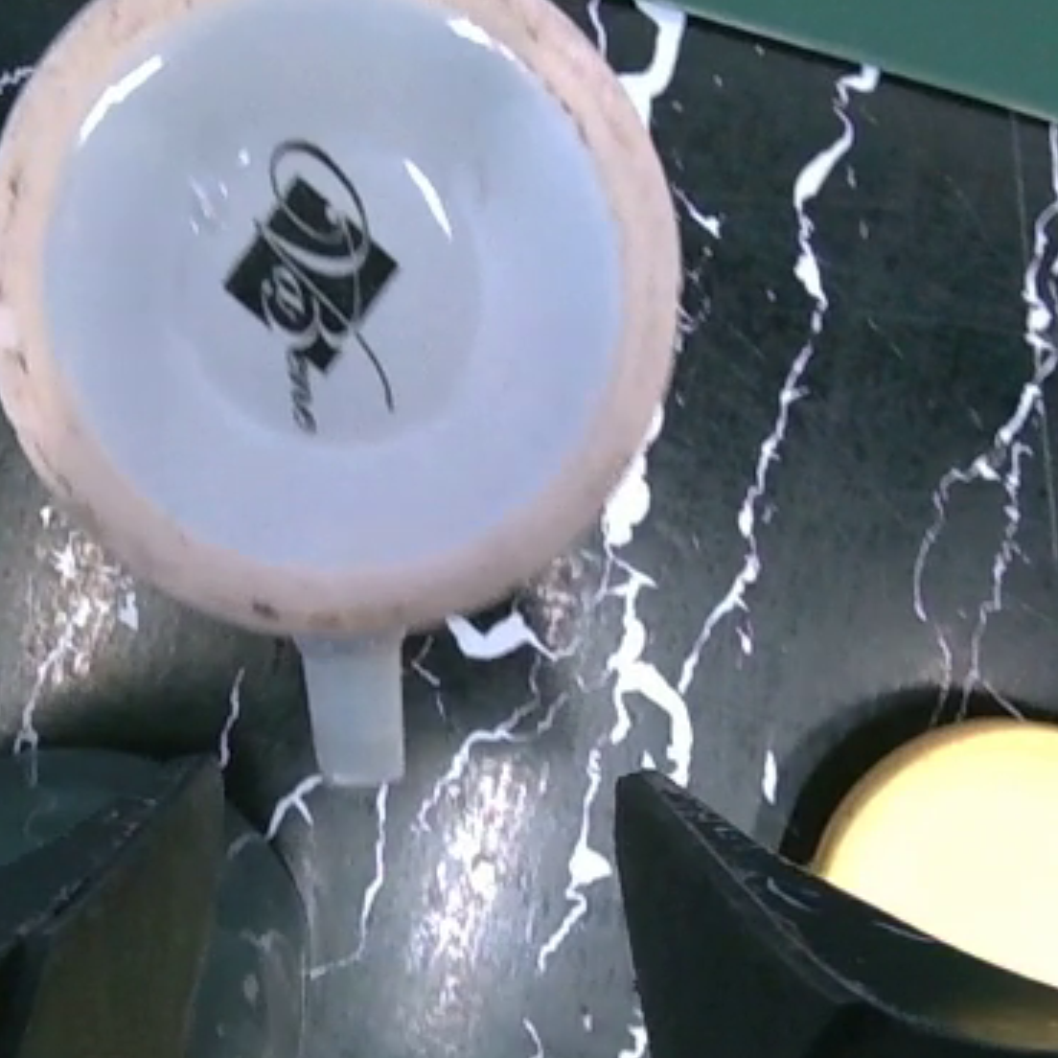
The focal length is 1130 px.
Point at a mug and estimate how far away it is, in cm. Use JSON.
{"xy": [329, 231], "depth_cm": 10.8}
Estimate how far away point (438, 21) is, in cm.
10.0
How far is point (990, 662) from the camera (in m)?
0.215
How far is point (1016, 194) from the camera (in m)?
0.197
